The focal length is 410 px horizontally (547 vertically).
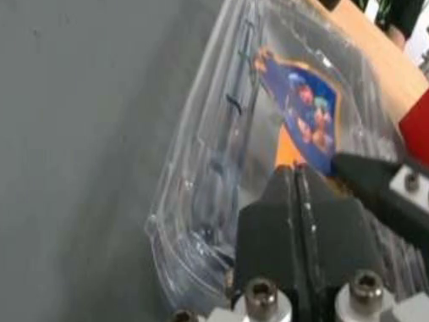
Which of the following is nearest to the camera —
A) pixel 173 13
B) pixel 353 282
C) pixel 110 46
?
pixel 353 282

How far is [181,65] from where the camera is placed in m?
0.213

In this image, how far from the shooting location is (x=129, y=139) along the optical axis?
6.20 inches

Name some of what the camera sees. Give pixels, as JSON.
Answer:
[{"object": "lid", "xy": [276, 95]}]

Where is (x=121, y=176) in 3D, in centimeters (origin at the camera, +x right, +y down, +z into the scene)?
(-3.1, 0.4, 14.5)

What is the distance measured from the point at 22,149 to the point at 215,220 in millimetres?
72

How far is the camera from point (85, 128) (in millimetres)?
147

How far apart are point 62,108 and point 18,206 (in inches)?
1.44

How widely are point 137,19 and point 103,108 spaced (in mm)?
64

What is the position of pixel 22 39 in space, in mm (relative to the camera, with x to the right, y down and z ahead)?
(-67, -32, 152)

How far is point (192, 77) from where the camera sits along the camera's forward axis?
0.213 m

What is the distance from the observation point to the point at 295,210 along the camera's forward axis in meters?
0.128

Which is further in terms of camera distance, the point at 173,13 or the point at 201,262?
the point at 173,13

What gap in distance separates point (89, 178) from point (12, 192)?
24 millimetres

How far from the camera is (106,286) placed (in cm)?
11.8

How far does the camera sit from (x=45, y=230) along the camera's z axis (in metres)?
0.117

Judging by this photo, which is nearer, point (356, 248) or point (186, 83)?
point (356, 248)

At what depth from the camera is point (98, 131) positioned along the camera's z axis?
15.0cm
